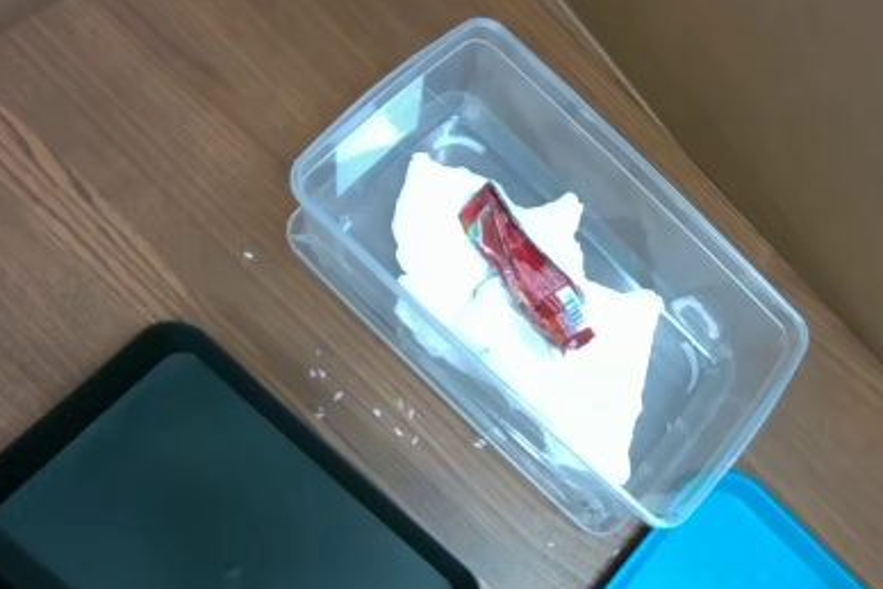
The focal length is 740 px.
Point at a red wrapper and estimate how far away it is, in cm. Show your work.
Location: (545, 289)
Edges: (471, 200), (585, 342)
Size in pixels = sqrt((585 - 471)^2 + (342 - 200)^2) = 182 px
Real size ≈ 13.4 cm
Distance = focal length * real size / size in pixels = 740 * 13.4 / 182 = 54.5 cm
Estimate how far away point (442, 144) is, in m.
0.556
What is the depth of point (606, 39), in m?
0.623
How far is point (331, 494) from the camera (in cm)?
48.8
